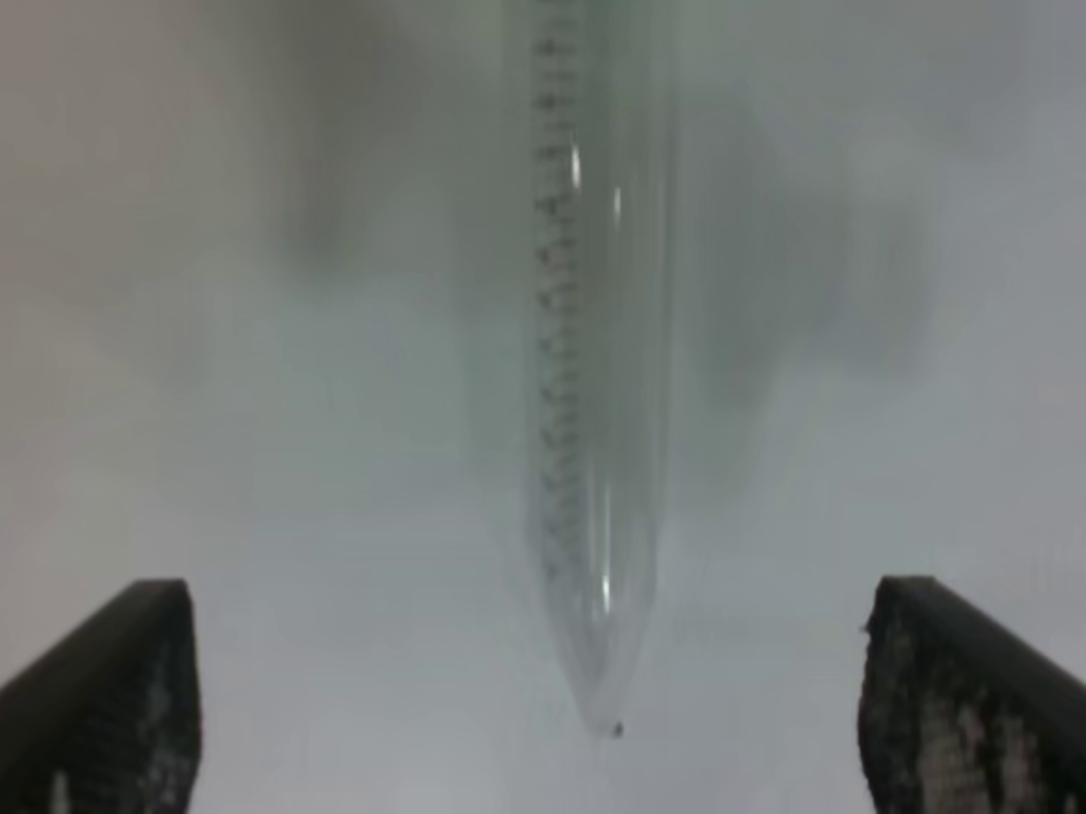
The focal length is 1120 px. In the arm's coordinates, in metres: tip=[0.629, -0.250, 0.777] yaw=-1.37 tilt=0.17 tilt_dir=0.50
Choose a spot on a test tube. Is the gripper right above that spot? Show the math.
Test tube: at (598, 293)
Where the gripper would land: (533, 512)
Error right in the picture ≈ 0.010 m
Error up in the picture ≈ 0.032 m
Picture right, in the arm's axes = (cos(yaw), sin(yaw)) = (cos(-1.37), sin(-1.37)) = (0.199, -0.980)
Picture up, in the arm's axes = (-sin(yaw), cos(yaw)) = (0.980, 0.199)
Move = error right · picture right + error up · picture up = 0.010 · (0.199, -0.980) + 0.032 · (0.980, 0.199) = (0.033, -0.003) m
Goal = tip + move = (0.629, -0.250) + (0.033, -0.003) = (0.662, -0.253) m
Distance to move = √(0.033² + (-0.003)²) = 0.033 m
Lined up (within 0.02 m)? 0.033 ≥ 0.02, so no
